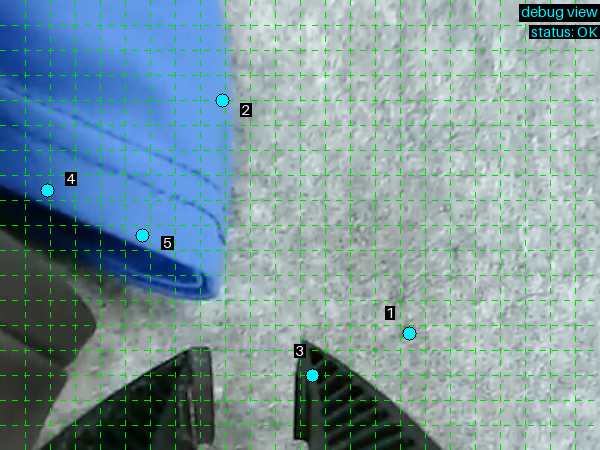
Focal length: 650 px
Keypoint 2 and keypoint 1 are 8 cm apart.
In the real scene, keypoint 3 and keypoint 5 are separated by 4 cm, point to point.
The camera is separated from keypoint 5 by 11 cm.
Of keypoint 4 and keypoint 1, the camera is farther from keypoint 1.
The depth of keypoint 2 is 12 cm.
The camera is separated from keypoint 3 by 12 cm.
